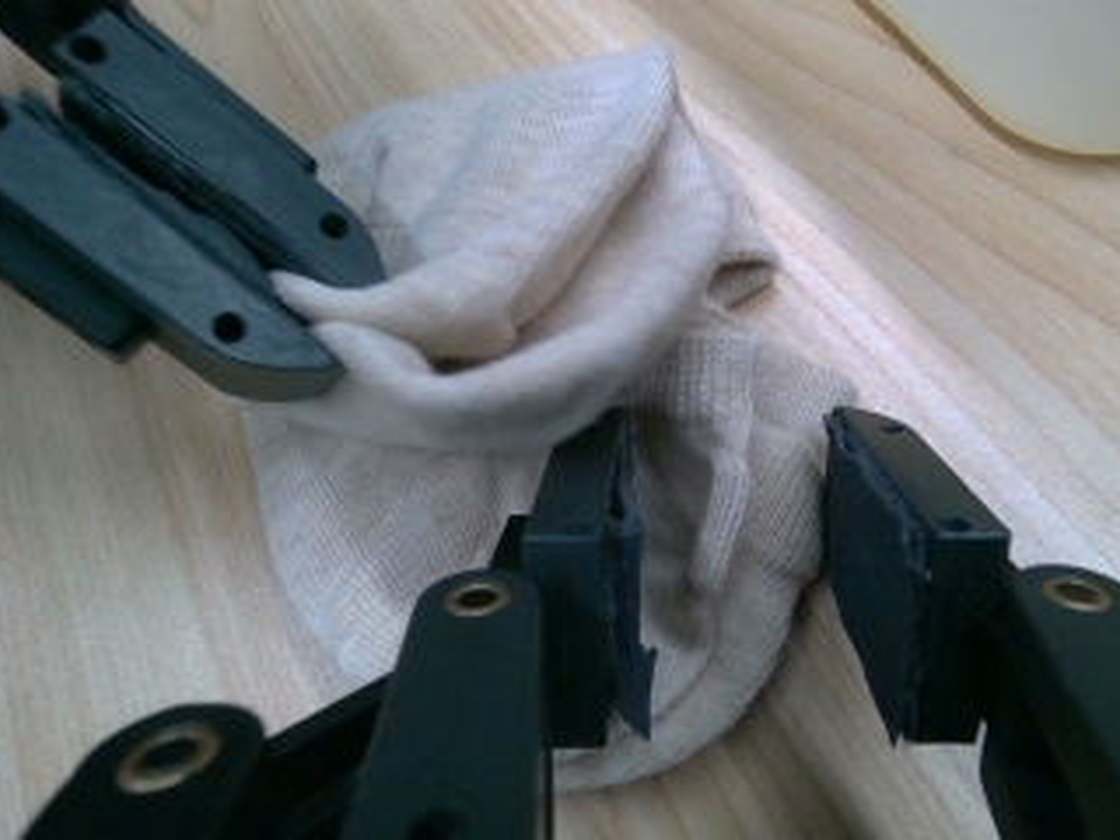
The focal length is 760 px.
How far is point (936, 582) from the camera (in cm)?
6.3
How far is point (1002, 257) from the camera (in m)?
0.132
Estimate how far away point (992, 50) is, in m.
0.135
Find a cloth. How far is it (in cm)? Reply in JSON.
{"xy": [547, 201], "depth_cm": 8.9}
